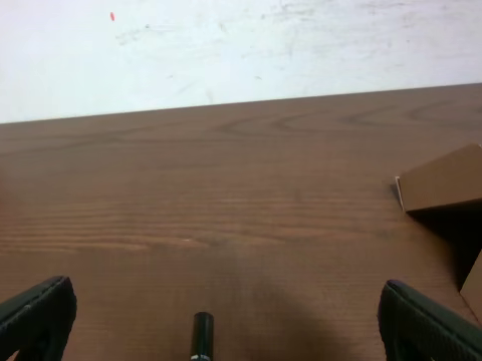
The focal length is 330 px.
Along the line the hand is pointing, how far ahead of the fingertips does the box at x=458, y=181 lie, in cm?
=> Something like 14.6 cm.
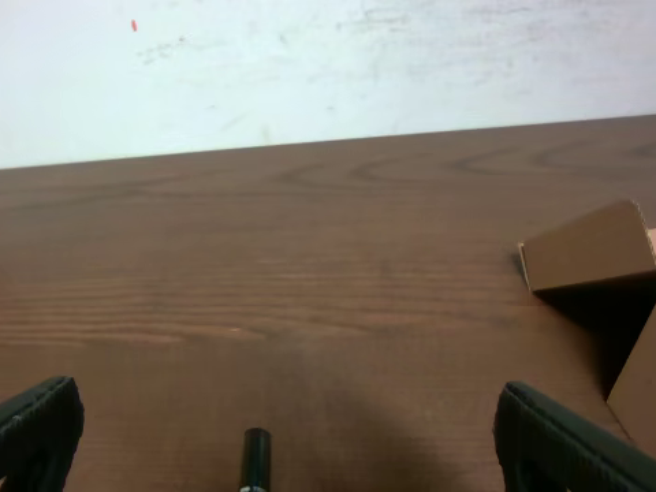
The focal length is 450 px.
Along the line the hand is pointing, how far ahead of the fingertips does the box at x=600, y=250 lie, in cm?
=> Something like 14.8 cm.
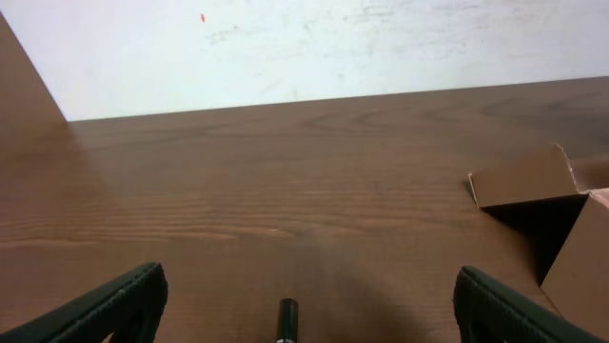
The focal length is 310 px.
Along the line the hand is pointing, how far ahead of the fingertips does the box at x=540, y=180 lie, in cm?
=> Something like 13.4 cm.
